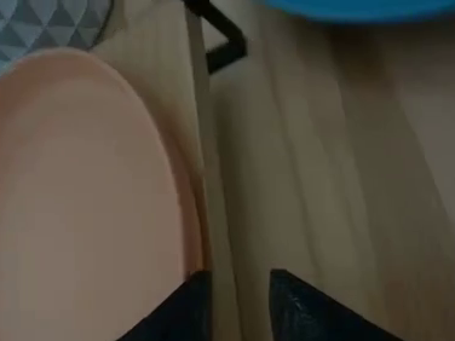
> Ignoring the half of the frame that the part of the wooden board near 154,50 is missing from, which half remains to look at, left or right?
left
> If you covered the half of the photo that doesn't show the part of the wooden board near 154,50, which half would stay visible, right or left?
left
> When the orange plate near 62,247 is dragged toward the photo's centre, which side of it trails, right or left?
left
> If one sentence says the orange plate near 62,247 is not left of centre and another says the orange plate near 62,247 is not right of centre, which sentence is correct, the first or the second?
the second
